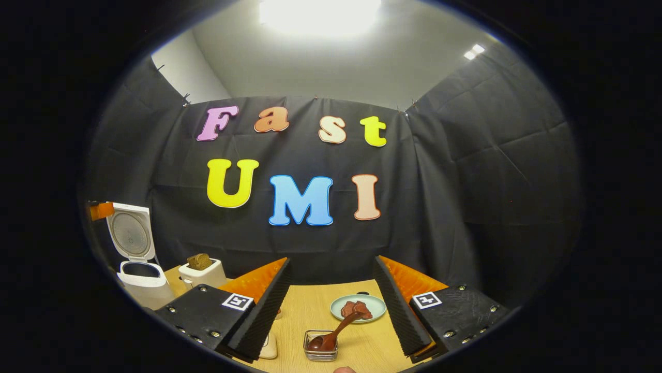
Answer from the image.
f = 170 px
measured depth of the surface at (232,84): 195.7 cm
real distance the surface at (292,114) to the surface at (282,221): 81.7 cm
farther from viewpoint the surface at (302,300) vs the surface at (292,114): The surface at (292,114)
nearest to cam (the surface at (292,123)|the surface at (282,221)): The surface at (282,221)
